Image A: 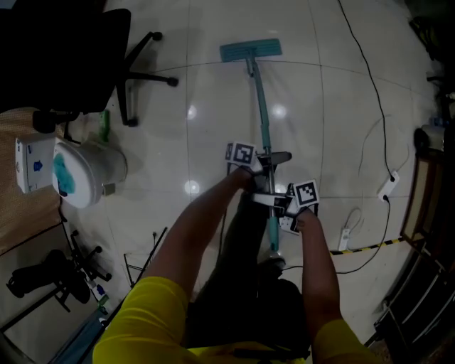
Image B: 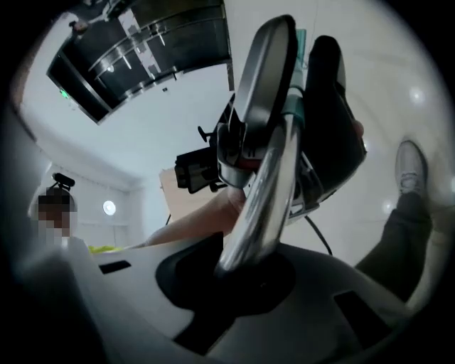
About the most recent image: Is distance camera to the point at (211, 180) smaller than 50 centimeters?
No
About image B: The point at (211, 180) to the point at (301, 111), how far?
114.5 centimeters
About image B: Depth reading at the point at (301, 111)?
11.1 centimeters
